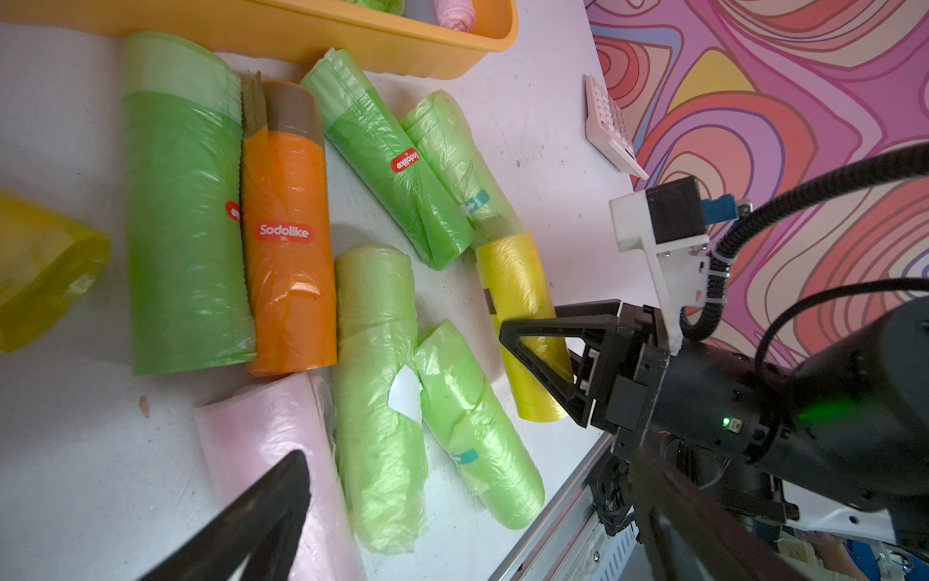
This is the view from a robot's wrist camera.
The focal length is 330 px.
> gripper to the orange roll at (289, 241) move?? left right up down fwd back
[centimetres] Tell me briefly.
9.1 cm left, 3.1 cm up and 9.7 cm forward, relative to the hand.
> How far away is the pale green roll at (452, 145) from the hand's fingertips? [centimetres] Tell me briefly.
My estimate: 21.2 cm.
> From the wrist camera view, is the pink roll at (272, 443) on the gripper's left side?
yes
> how far do the fingers have to go forward to get to the pink roll at (272, 443)
[centimetres] Tell me briefly.
Roughly 3.8 cm.
